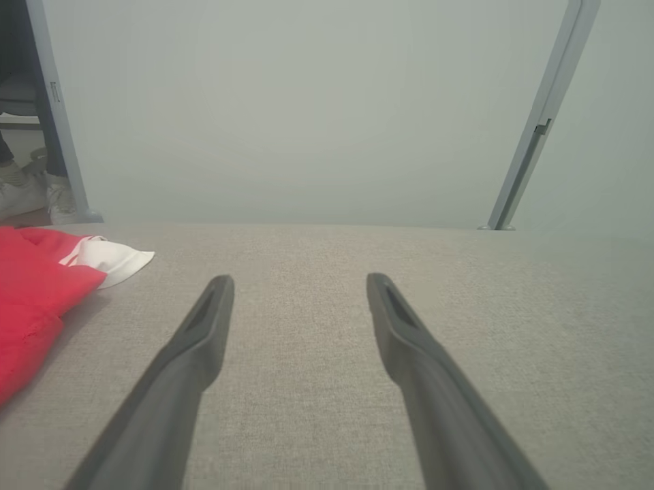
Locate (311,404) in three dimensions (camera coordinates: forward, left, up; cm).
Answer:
(21.5, 1.0, -10.6)

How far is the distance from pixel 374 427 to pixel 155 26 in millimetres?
664

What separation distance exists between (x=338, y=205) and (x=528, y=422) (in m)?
0.590

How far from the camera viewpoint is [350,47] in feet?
2.012

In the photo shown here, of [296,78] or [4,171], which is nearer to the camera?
[296,78]

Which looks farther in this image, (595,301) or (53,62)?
(53,62)

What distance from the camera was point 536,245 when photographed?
0.476m

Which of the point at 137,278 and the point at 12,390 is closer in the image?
the point at 12,390

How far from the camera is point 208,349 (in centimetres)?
7.7

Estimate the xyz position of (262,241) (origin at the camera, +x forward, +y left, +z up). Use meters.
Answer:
(0.399, 0.078, 0.004)

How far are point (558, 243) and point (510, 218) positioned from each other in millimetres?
380

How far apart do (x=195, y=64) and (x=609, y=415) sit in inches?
27.90

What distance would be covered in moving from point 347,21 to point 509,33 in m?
0.312

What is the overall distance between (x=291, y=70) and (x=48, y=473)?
2.108 ft

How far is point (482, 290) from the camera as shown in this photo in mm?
350

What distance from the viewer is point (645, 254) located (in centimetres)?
50.0

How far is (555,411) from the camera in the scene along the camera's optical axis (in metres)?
0.232

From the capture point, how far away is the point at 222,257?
1.175ft

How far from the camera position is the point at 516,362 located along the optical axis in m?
0.266

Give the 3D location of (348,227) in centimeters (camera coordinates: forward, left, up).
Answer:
(46.0, -2.8, 2.4)

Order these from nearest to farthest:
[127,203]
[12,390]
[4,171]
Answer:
[12,390]
[127,203]
[4,171]

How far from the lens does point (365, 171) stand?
2.405 ft

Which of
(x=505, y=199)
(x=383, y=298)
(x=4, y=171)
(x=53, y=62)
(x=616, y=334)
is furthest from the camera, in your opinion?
(x=4, y=171)
